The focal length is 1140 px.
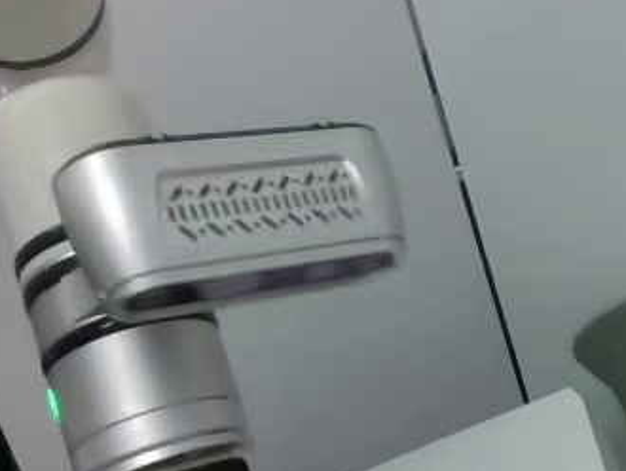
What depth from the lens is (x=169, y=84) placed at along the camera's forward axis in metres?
0.886

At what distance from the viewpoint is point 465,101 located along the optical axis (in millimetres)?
919

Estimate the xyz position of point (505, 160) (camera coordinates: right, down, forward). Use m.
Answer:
(0.157, -0.061, 0.929)

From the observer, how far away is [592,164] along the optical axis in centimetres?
91.5

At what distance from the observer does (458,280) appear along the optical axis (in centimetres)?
95.3

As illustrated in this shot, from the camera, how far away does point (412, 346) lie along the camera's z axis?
958 mm

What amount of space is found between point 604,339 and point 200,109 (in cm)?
51.6

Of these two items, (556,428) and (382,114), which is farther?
(382,114)

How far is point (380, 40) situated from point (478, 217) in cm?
16.7

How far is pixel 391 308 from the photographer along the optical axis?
0.949 meters

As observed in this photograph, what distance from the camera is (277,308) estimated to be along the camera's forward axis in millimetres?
933

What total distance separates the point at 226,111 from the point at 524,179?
0.246 m

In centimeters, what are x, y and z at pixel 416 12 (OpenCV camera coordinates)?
(8.1, -17.4, 90.2)

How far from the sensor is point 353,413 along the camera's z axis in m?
0.960

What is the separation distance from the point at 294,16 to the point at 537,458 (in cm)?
38.3

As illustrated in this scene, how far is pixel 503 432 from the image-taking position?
77.9 cm

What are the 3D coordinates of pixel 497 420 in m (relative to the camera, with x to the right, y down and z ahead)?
(0.129, 0.130, 0.796)

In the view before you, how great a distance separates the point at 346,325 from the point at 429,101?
0.640 ft

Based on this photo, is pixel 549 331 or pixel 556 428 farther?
pixel 549 331

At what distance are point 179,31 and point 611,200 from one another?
36.6 cm
